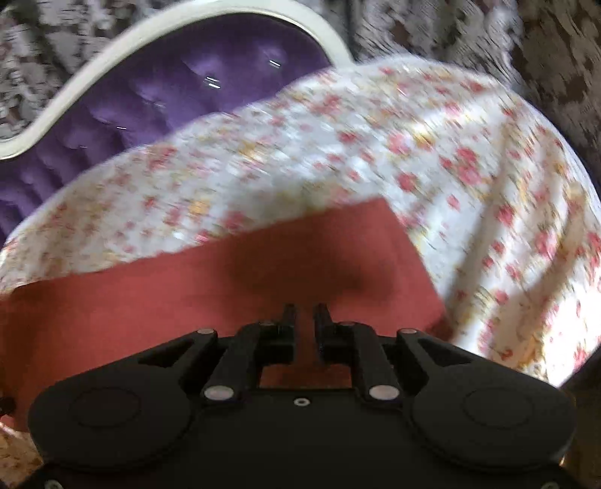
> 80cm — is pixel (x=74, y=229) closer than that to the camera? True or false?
True
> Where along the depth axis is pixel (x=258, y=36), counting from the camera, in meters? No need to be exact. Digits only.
0.34
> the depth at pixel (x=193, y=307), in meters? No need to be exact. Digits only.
0.21
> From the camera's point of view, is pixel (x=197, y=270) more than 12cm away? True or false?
True
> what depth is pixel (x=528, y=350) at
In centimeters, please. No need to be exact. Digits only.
14
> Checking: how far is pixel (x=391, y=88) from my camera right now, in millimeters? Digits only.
348
